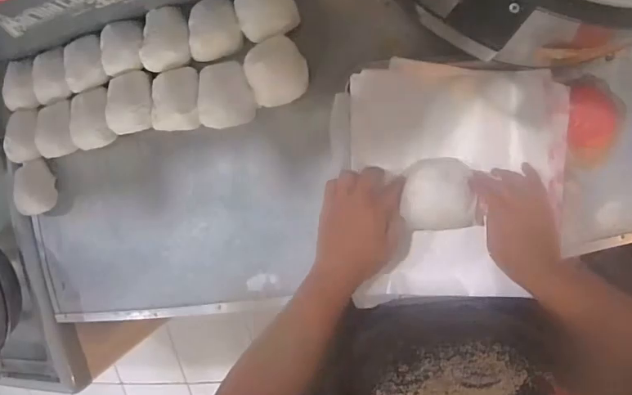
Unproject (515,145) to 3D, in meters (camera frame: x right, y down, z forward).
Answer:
(0.244, -0.063, 0.581)

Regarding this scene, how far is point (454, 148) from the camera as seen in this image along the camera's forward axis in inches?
23.88

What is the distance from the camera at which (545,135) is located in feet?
1.836

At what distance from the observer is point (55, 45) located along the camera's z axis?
0.655 m

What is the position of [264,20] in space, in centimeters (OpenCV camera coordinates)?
(-7.1, -21.9, 60.4)

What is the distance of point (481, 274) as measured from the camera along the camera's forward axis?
597 millimetres

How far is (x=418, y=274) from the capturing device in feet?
2.053

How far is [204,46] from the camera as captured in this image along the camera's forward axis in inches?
24.62

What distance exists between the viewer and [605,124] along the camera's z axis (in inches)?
21.08

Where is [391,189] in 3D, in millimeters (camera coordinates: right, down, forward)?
(89, -10, 591)

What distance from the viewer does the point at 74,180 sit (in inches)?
28.51

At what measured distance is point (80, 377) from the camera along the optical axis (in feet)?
2.645
